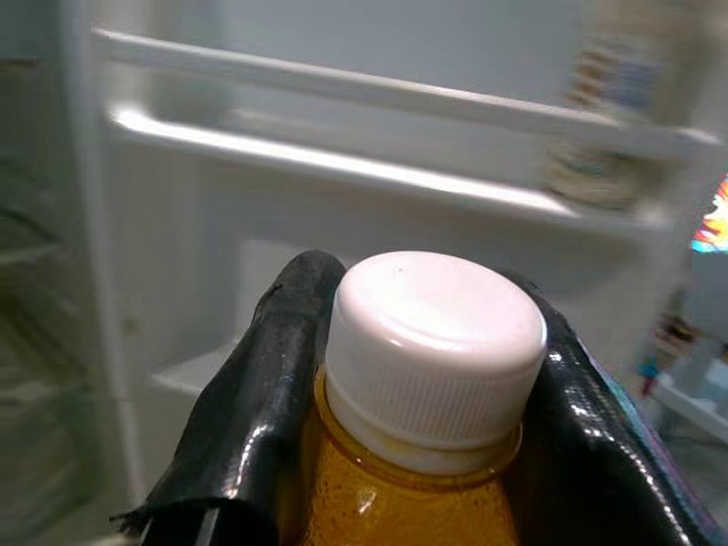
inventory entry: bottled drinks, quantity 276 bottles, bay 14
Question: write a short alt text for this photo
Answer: a black gripper holds a capped bottle in front of an open fridge door.

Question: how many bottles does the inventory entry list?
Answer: 276 bottles

Question: how far apart the point at (131,342) and the point at (248,23)
Use centimeters. No need to be exact.
Answer: ~26 centimeters.

Question: Which one is closer up, the point at (122,346) or the spot at (432,341)?
Answer: The spot at (432,341).

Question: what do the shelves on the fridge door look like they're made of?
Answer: they look like they're made of plastic.

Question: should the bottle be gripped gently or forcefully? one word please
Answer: gently

